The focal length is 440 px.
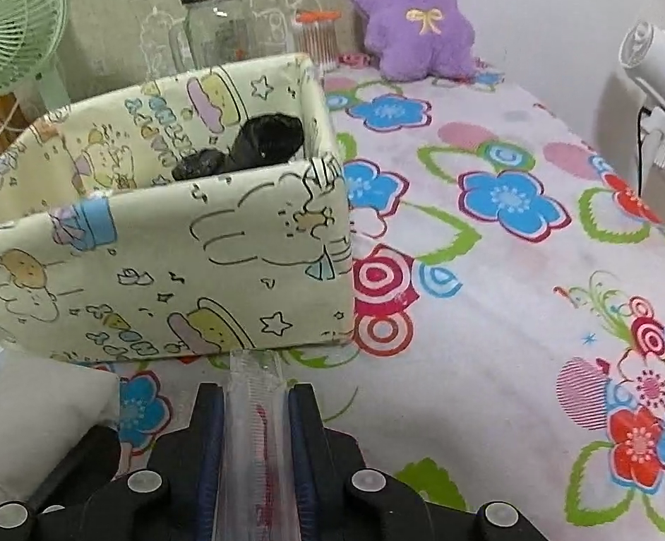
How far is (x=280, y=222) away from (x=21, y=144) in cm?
20.2

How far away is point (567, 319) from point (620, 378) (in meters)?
0.04

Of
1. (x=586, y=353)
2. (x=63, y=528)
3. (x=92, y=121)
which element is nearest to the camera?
(x=63, y=528)

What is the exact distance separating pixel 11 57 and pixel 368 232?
410 millimetres

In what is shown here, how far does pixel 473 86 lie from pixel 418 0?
0.388 feet

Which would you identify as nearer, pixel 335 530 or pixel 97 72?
pixel 335 530

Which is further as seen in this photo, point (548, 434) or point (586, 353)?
point (586, 353)

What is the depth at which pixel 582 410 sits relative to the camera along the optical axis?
167 millimetres

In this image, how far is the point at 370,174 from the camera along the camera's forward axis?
32.0 centimetres

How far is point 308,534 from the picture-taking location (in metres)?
0.07

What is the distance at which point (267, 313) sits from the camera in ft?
0.60

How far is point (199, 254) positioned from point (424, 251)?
14.0 centimetres

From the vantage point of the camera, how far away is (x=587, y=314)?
20.6 cm

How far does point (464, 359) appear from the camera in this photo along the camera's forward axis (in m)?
0.20

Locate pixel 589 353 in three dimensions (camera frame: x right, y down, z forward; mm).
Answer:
(131, 39, 188)

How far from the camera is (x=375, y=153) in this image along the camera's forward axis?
1.127ft

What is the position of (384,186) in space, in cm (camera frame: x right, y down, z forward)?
(3.8, -5.9, 30.5)

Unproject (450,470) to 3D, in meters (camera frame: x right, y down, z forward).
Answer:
(0.050, 0.078, 0.157)

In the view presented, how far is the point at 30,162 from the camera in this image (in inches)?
8.87

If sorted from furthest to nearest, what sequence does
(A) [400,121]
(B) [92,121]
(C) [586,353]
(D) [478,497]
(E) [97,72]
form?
(E) [97,72] → (A) [400,121] → (B) [92,121] → (C) [586,353] → (D) [478,497]

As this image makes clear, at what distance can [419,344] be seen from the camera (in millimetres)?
204

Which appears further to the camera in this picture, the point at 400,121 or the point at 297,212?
the point at 400,121

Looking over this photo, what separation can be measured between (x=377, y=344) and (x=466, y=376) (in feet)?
0.15
